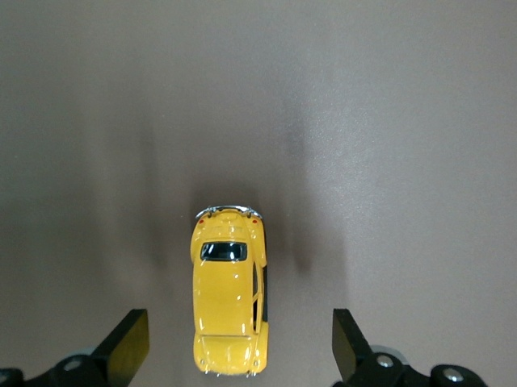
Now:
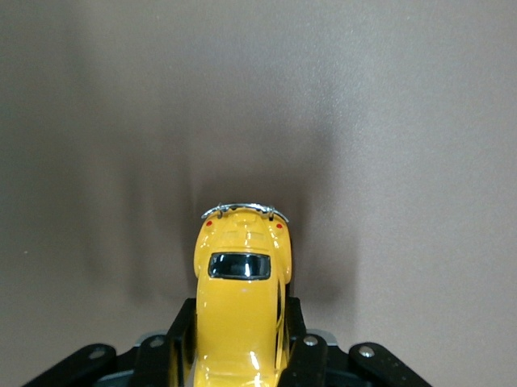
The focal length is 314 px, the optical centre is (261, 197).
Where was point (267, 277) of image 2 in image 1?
moved
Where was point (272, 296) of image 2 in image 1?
moved
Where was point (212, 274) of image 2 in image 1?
moved
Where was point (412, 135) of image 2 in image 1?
[366, 289]
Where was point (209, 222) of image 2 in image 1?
moved
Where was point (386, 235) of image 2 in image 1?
hidden
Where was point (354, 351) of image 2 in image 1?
on the gripper
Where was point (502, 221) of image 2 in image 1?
[436, 341]
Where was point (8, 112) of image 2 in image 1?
[86, 286]
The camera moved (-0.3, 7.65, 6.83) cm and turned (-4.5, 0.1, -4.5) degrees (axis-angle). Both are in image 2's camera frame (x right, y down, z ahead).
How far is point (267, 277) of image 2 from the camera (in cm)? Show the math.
In image 1: it moved, so can't triangulate
Depth ≈ 13.1 cm
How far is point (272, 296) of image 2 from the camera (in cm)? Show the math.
In image 1: it moved, so can't triangulate
Depth ≈ 13.0 cm
